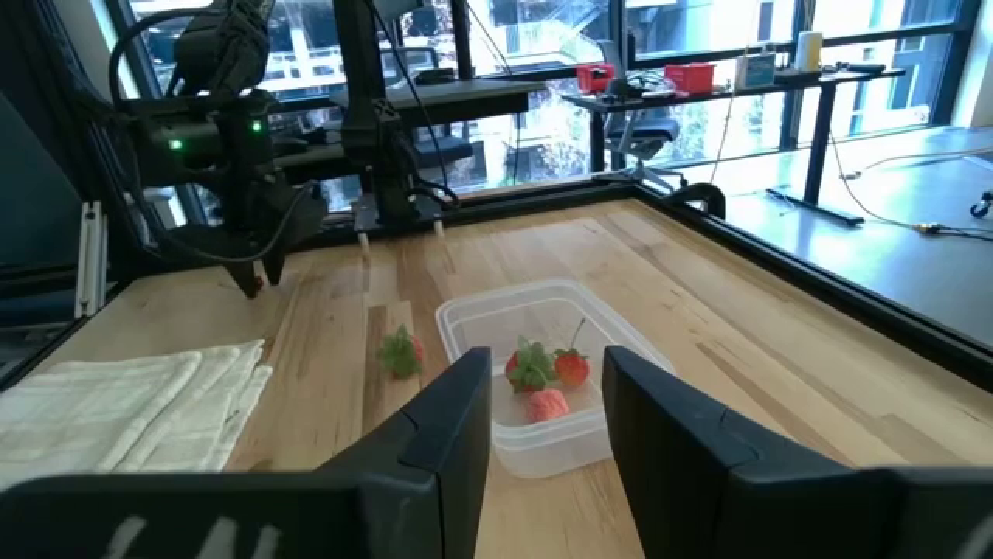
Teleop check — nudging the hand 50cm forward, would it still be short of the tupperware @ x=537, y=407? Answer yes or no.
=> No
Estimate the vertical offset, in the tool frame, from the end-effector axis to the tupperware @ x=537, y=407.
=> Down by 15.5cm
